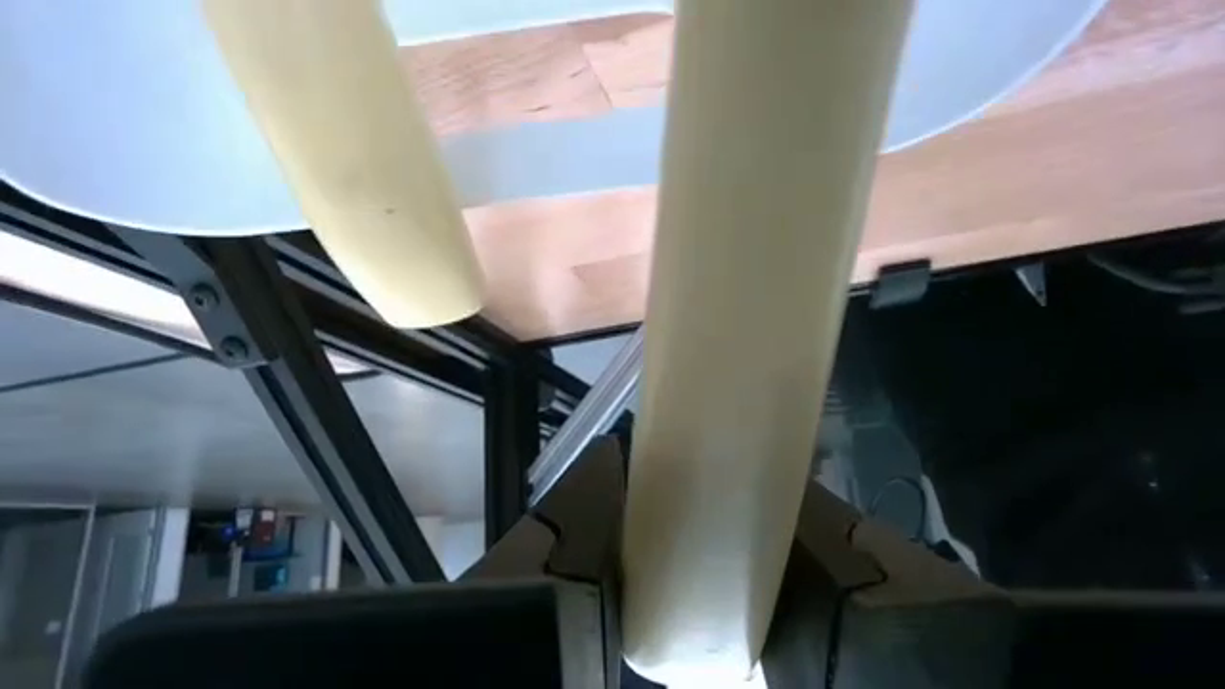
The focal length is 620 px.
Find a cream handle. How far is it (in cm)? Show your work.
Location: (699, 557)
Endpoints: (647, 329), (835, 348)
Apparent size = √((835 − 647)² + (348 − 329)²) = 189 px
True size ≈ 1.9 cm
Depth = focal length × true size ÷ apparent size = 620 × 1.9 ÷ 189 = 6.2 cm
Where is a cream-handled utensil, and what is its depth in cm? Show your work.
Location: (747, 288)
Endpoints: (643, 329), (835, 349)
Apparent size = √((835 − 643)² + (349 − 329)²) = 193 px
True size ≈ 1.9 cm
Depth = focal length × true size ÷ apparent size = 620 × 1.9 ÷ 193 = 6.1 cm
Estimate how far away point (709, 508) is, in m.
0.07
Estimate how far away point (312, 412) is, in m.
0.23
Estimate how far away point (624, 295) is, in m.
0.35
